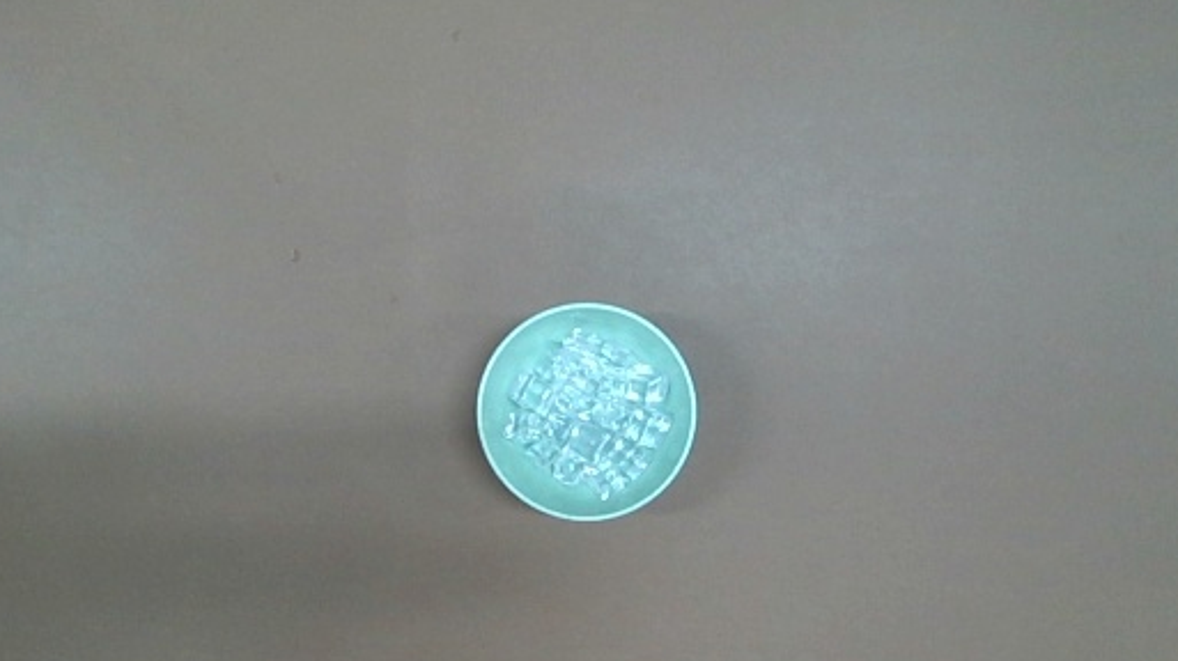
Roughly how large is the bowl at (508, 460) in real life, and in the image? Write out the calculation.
True size ≈ 13.8 cm
Edge pixels: (476, 413), (696, 413)
Apparent size = 696 − 476 = 220 px
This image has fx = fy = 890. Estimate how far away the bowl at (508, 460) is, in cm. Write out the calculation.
Distance from the camera = focal length × true size ÷ apparent size = 890 × 13.8 ÷ 220 = 55.8 cm
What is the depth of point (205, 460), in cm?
60.3
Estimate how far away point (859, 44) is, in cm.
56.2
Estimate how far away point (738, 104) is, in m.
0.568
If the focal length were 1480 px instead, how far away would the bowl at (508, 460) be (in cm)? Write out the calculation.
Distance from the camera = focal length × true size ÷ apparent size = 1480 × 13.8 ÷ 220 = 92.8 cm
